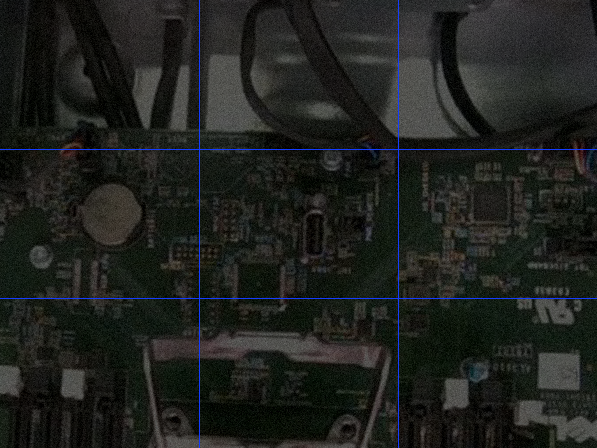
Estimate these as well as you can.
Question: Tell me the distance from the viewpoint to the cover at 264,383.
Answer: Approximately 22.2 cm

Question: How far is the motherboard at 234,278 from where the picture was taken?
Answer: Approximately 22.6 cm

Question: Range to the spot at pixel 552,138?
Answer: Approximately 23.3 cm

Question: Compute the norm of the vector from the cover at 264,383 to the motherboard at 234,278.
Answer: Approximately 3.6 cm

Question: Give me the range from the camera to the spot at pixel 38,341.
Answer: Approximately 21.9 cm

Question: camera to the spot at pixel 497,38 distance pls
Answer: Approximately 25.9 cm

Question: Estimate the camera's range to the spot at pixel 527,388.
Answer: Approximately 22.7 cm

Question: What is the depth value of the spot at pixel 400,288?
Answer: Approximately 23.0 cm

